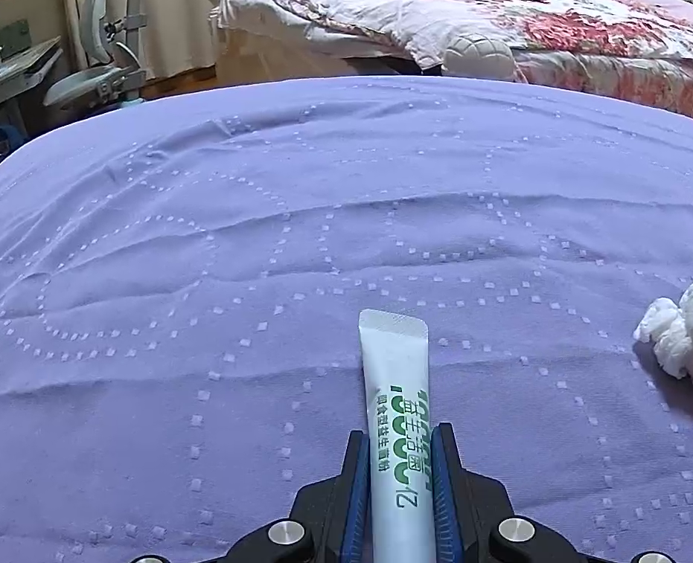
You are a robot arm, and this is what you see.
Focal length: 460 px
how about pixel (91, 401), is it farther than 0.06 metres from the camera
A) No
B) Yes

B

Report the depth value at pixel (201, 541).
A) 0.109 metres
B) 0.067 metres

A

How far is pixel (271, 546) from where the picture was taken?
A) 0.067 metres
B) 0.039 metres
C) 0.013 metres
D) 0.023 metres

A

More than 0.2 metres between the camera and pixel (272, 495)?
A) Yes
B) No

B

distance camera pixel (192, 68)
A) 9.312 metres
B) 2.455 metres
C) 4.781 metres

B

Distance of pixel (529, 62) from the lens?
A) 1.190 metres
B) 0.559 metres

B

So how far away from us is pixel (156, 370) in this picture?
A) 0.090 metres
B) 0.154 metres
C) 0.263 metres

B

